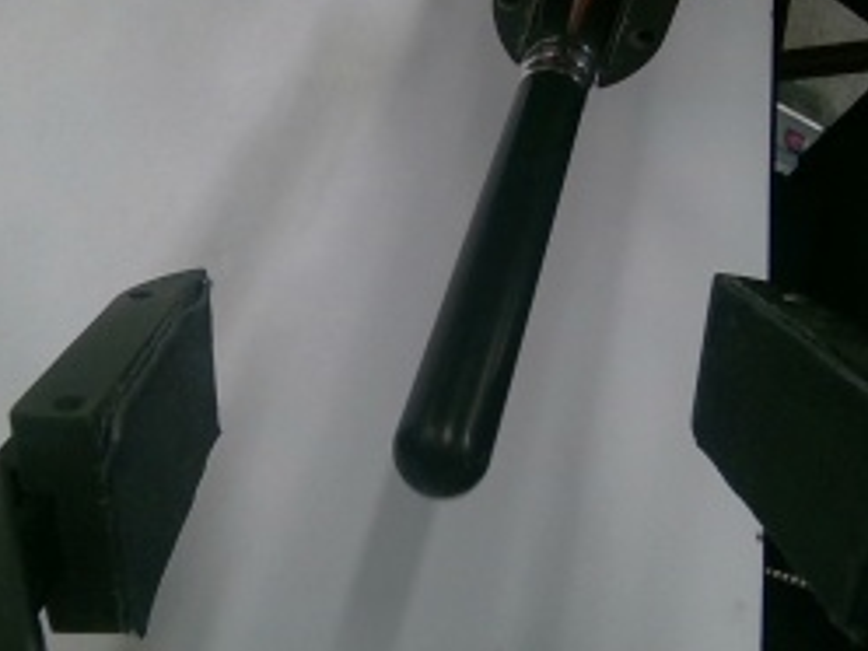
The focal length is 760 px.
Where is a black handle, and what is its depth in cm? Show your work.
Location: (460, 386)
Endpoints: (457, 273), (531, 294)
Apparent size = sqrt((531 - 457)**2 + (294 - 273)**2) = 77 px
Actual size ~ 1.0 cm
Distance = focal length * actual size / apparent size = 760 * 1.0 / 77 = 9.9 cm
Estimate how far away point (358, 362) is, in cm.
16.9
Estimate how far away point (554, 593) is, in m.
0.166
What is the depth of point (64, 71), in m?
0.169
